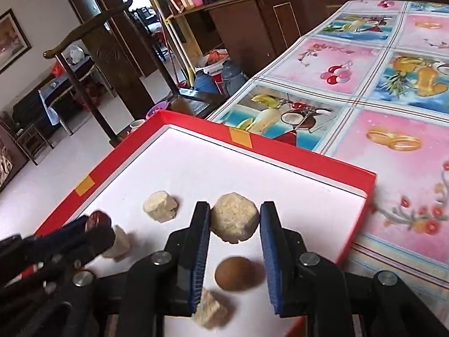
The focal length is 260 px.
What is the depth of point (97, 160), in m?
2.06
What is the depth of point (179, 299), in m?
0.07
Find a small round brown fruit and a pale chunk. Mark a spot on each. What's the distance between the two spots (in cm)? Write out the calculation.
Small round brown fruit: at (236, 273), depth ≈ 13.8 cm
Pale chunk: at (159, 206), depth ≈ 20.0 cm
Difference in the image plane ≈ 6.6 cm
Depth difference = 20.0 - 13.8 = 6.2 cm
Distance = √(difference in the image plane² + depth difference²) = √(6.6² + 6.2²) = 9.1 cm
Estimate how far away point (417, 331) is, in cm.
4.2
